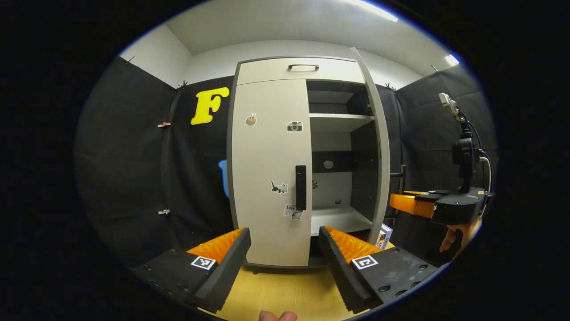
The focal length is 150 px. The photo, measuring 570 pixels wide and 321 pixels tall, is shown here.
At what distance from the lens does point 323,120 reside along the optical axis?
49.7 cm

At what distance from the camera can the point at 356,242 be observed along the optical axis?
0.10 metres

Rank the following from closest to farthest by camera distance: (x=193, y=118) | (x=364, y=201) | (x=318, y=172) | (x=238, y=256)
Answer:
(x=238, y=256) < (x=364, y=201) < (x=318, y=172) < (x=193, y=118)

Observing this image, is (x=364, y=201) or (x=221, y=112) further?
(x=221, y=112)

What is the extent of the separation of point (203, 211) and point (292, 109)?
0.92m

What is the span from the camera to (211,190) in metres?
0.83

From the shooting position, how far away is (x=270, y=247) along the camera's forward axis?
45.8cm

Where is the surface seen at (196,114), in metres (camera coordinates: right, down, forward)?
(-0.615, -0.391, 0.821)

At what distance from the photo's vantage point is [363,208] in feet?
1.76

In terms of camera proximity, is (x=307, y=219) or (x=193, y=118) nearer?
(x=307, y=219)

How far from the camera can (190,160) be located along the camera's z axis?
0.82 meters

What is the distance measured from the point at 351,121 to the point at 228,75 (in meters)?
1.02

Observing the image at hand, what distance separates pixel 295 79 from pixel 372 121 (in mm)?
338

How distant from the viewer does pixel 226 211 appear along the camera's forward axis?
0.83 meters

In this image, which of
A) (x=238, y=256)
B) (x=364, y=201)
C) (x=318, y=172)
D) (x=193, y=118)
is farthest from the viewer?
(x=193, y=118)

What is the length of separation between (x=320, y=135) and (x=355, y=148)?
194 millimetres

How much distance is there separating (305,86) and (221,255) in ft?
1.78

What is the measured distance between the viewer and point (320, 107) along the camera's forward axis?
0.71 meters

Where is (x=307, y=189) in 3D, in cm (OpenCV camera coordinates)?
(7.6, 9.2, 43.1)

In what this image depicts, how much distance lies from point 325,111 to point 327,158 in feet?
0.97

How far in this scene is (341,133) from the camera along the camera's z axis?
70.8 cm

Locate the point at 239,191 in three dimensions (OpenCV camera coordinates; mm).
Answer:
(-145, 109, 450)
